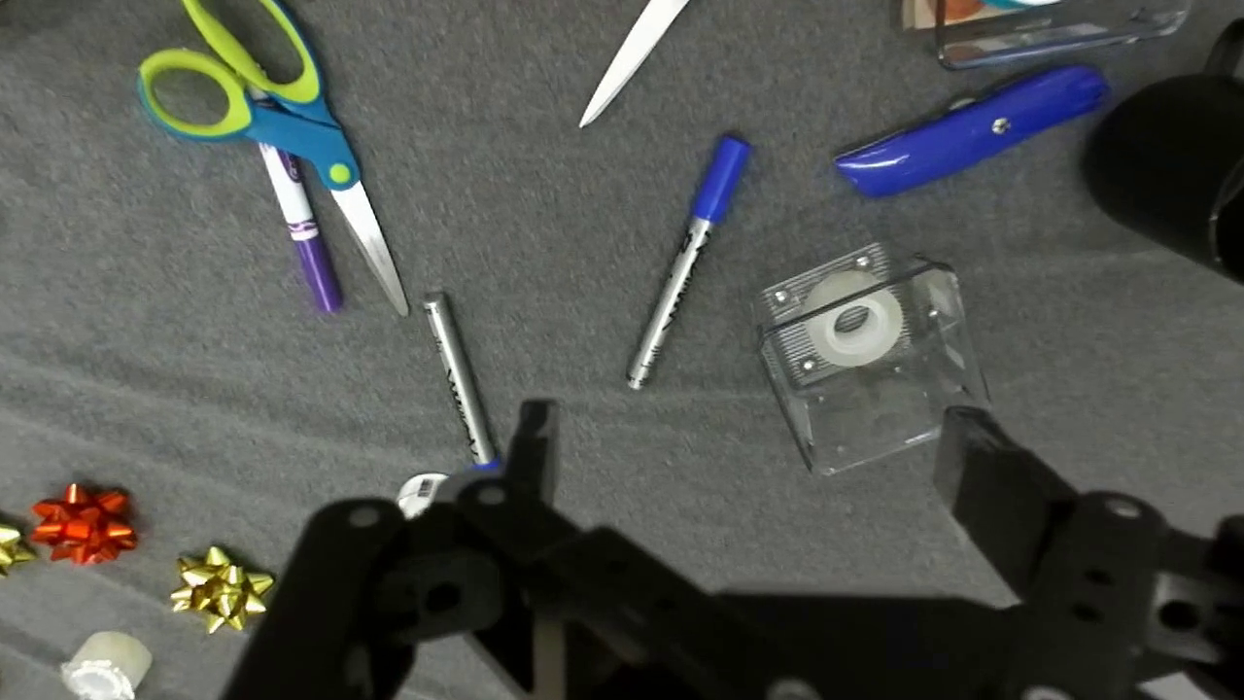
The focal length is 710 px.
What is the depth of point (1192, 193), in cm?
31.1
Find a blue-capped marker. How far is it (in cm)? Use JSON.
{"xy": [723, 176], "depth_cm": 39.0}
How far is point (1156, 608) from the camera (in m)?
0.089
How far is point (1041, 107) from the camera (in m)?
0.370
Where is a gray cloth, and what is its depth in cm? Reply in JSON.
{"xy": [222, 402], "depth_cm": 47.0}
